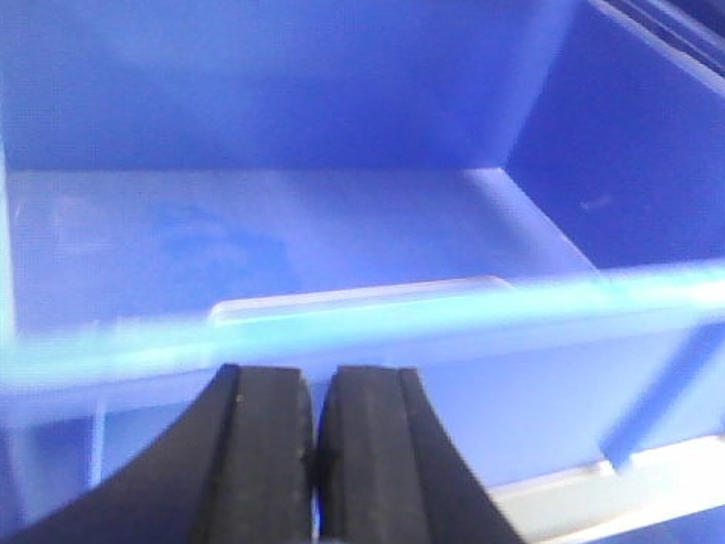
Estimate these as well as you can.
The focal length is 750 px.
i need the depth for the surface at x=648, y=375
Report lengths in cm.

I'd say 38.6 cm.

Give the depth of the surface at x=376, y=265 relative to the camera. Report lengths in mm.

542 mm from the camera.

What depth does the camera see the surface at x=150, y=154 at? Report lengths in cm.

Its depth is about 54.3 cm.

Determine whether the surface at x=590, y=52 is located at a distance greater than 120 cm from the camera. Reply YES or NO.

NO.

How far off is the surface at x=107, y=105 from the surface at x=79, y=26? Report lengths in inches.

Estimated: 2.3 in.

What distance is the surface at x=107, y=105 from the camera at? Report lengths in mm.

504 mm, roughly.

